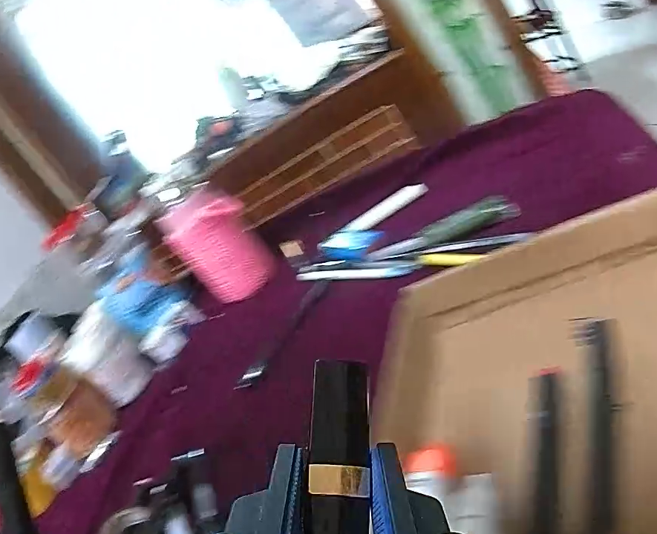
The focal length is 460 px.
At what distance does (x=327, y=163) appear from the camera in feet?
4.04

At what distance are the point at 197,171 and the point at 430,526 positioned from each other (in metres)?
1.42

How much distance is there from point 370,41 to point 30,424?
1.45 meters

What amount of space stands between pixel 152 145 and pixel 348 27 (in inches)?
31.92

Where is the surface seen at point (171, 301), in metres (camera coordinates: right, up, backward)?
(-0.215, -0.043, -0.598)

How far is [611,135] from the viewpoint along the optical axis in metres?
0.37

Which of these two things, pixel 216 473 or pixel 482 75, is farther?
pixel 482 75

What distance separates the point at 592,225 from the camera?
0.23m

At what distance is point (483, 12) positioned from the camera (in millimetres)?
1057

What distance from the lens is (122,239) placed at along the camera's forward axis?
0.57 meters

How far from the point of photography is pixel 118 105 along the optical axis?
1.68 m

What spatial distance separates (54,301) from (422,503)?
202.7 cm

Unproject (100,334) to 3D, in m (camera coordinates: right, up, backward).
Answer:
(-0.290, -0.077, -0.524)

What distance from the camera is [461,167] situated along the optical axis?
0.50 m

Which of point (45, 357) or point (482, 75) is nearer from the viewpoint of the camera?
point (45, 357)

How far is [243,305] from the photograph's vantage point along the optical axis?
551 mm

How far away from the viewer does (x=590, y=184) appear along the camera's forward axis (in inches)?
13.06

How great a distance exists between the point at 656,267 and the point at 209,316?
0.52 metres

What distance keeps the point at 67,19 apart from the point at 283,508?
7.740ft

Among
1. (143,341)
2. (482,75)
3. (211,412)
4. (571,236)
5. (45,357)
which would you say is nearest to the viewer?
(571,236)

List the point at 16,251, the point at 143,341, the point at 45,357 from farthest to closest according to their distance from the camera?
the point at 16,251 → the point at 143,341 → the point at 45,357

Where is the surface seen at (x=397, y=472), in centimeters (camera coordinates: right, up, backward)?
(1.6, -4.8, -9.8)
